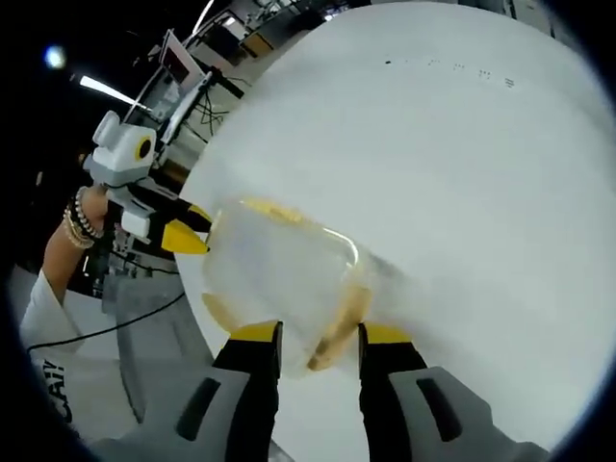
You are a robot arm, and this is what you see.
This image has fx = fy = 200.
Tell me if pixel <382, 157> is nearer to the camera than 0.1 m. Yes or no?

No

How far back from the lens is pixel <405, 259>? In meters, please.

~0.165 m

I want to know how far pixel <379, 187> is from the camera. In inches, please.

~7.8 in

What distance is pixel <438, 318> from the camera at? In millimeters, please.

~135 mm

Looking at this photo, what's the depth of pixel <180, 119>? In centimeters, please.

~44.2 cm

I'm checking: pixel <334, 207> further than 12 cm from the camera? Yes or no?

Yes

